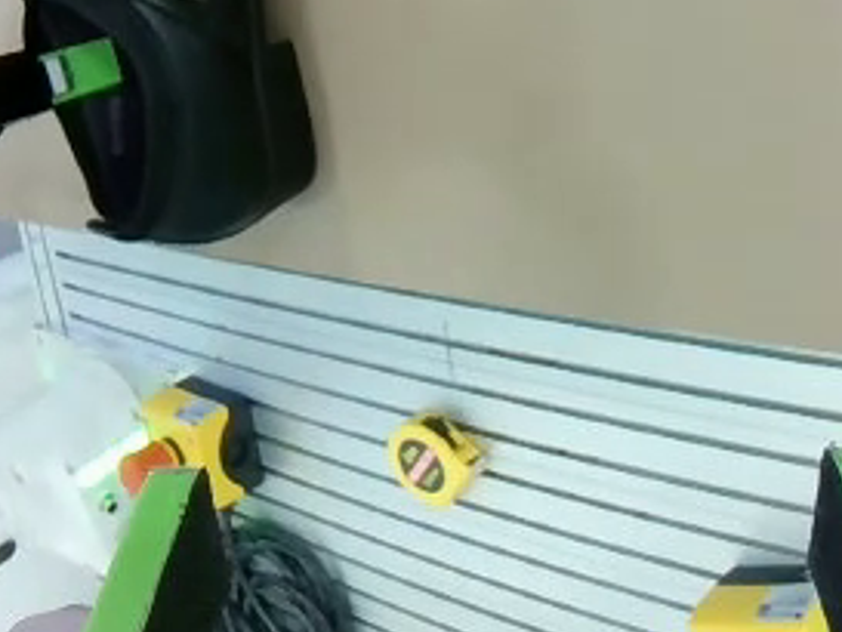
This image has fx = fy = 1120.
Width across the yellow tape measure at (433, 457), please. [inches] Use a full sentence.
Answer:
A grasp on the yellow tape measure at (433, 457) requires a jaw opening of about 2.3 in.
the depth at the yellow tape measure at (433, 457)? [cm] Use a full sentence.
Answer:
Relative to the camera, the yellow tape measure at (433, 457) sits at a depth of 70.3 cm.
